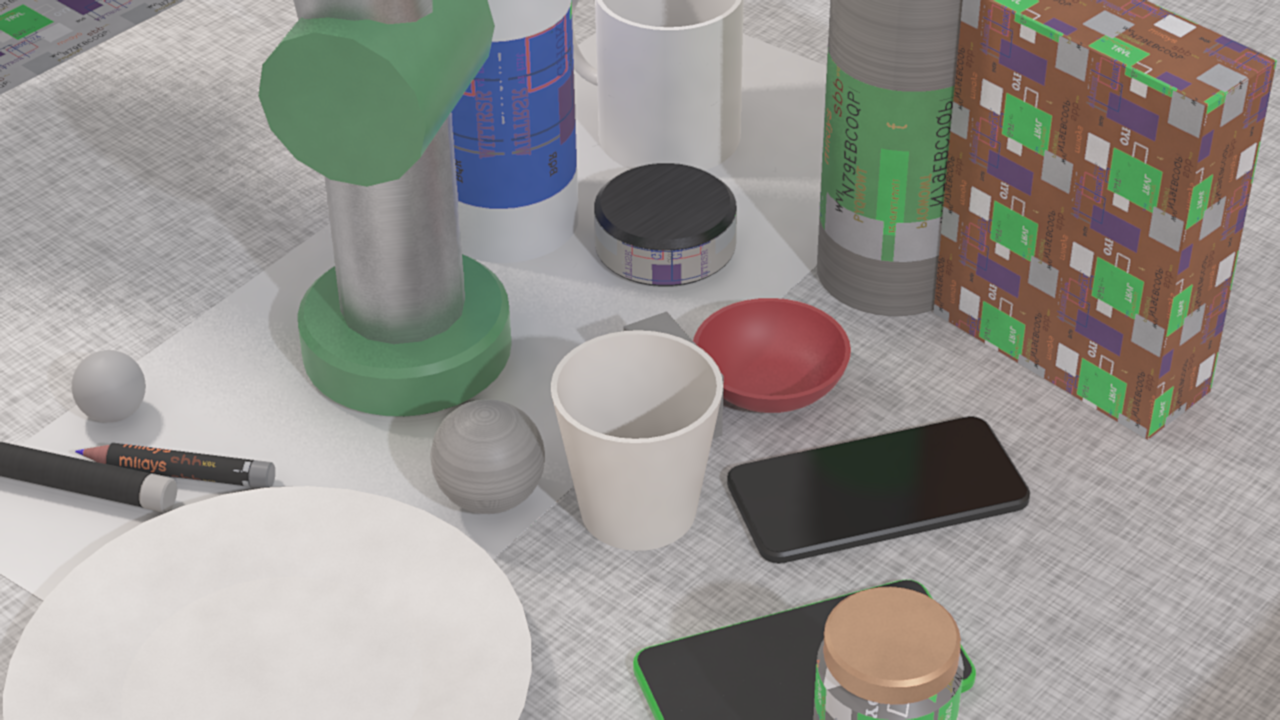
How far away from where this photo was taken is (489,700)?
3.568ft

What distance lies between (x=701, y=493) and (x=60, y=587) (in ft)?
1.09

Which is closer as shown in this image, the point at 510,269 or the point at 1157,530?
the point at 1157,530

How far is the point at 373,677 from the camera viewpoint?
1.11 metres

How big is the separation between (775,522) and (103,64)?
626 millimetres

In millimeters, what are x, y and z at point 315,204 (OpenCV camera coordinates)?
(-201, -96, 1417)

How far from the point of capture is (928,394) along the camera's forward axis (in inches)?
50.19

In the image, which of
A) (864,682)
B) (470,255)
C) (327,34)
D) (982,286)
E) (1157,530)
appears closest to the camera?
(864,682)

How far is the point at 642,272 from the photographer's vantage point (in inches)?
52.77

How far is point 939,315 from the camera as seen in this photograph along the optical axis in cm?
132.5

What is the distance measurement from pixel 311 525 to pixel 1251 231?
60.0cm

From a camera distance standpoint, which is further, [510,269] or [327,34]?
[510,269]

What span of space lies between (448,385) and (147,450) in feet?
0.54

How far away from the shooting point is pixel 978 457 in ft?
4.01

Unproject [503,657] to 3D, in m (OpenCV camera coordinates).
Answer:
(-0.066, 0.144, 1.107)

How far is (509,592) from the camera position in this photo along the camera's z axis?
3.731ft

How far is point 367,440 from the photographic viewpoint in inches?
49.18
